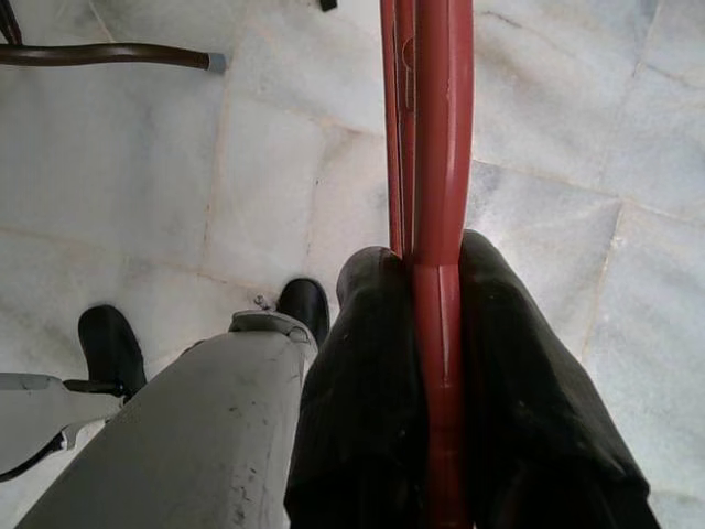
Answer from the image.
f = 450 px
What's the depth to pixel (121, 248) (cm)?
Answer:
roughly 61 cm
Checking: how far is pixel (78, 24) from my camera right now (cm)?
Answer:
roughly 60 cm
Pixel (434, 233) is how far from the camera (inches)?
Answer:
roughly 3 in
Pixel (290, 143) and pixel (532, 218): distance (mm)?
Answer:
roughly 355 mm
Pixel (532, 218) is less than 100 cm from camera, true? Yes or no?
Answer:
yes
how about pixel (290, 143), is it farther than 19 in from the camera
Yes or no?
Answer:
yes
